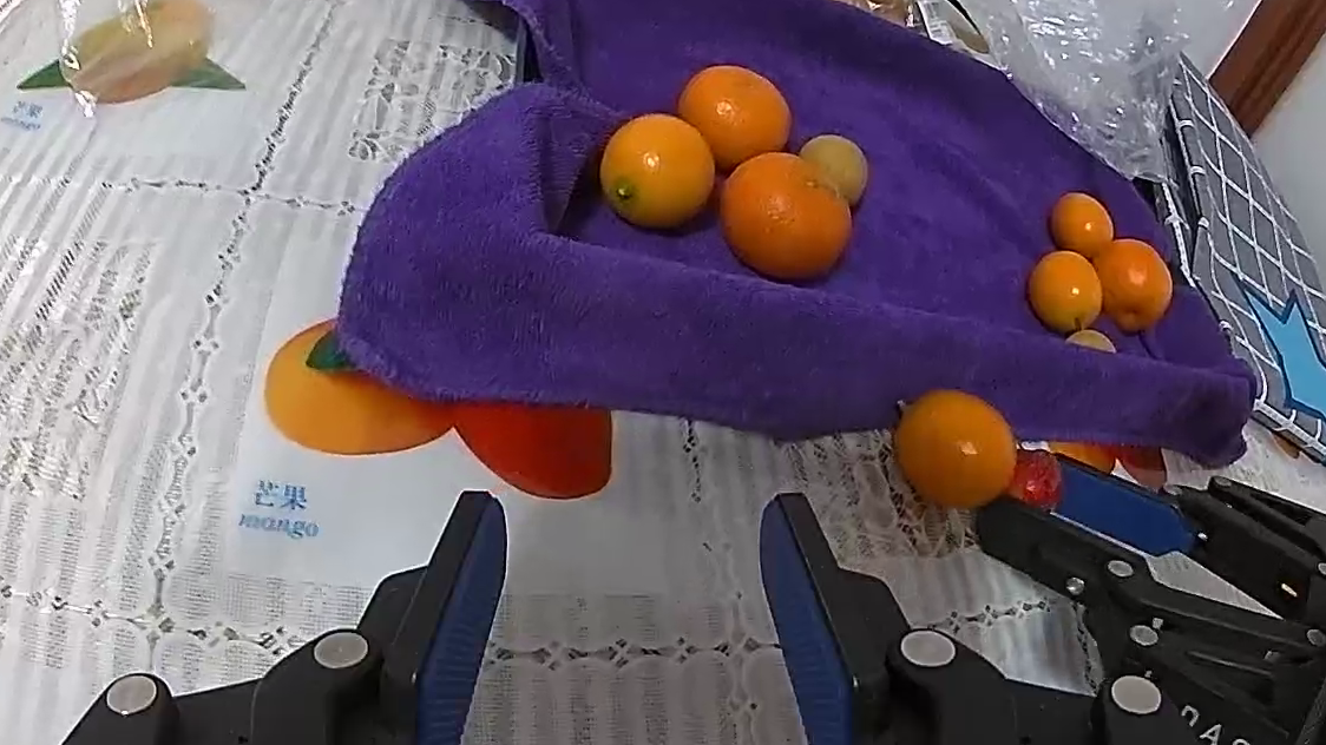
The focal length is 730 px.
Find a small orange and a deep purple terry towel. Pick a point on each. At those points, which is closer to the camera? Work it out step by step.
Small orange: at (785, 218), depth ≈ 20.7 cm
Deep purple terry towel: at (497, 277), depth ≈ 15.8 cm
Compare the depths: 15.8 < 20.7
Closer to the camera: deep purple terry towel
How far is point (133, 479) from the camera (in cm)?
12.7
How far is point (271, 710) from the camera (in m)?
0.06
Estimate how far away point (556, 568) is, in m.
0.15
